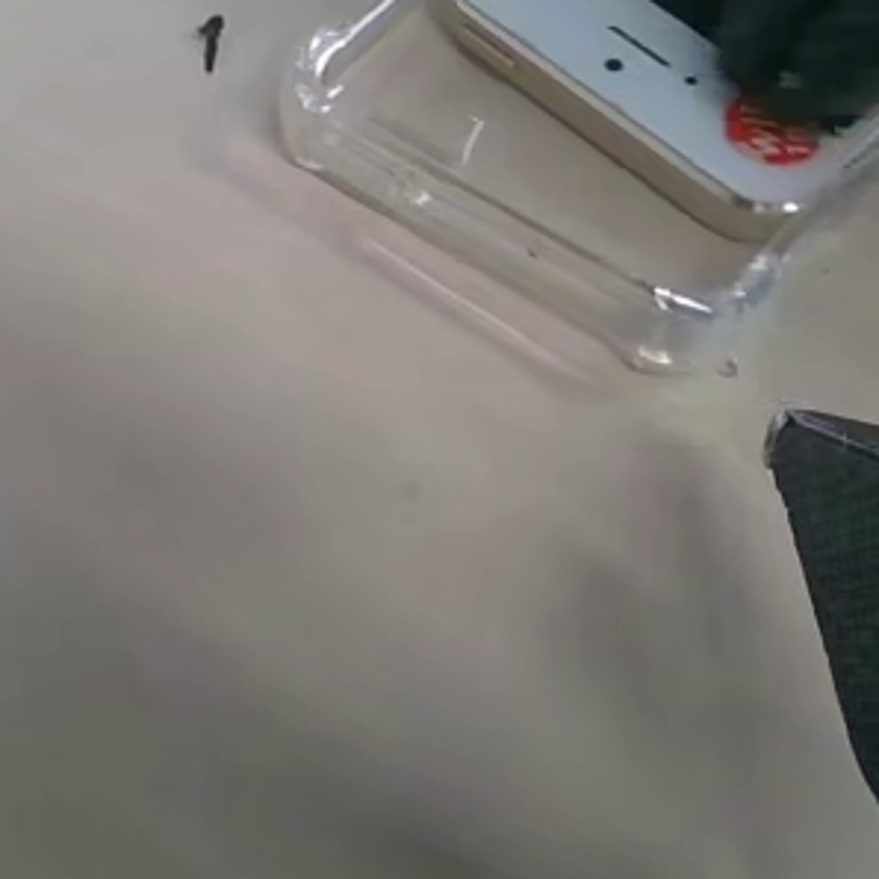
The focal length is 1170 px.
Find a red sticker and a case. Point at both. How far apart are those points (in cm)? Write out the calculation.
Red sticker: at (783, 146), depth ≈ 12.6 cm
Case: at (396, 116), depth ≈ 13.7 cm
Gap in the image plane ≈ 4.1 cm
Depth gap = 13.7 − 12.6 = 1.1 cm
Straight-line distance = √(gap in the image plane² + depth gap²) = √(4.1² + 1.1²) = 4.2 cm
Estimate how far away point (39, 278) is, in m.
0.132
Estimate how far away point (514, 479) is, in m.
0.119
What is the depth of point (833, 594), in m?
0.091
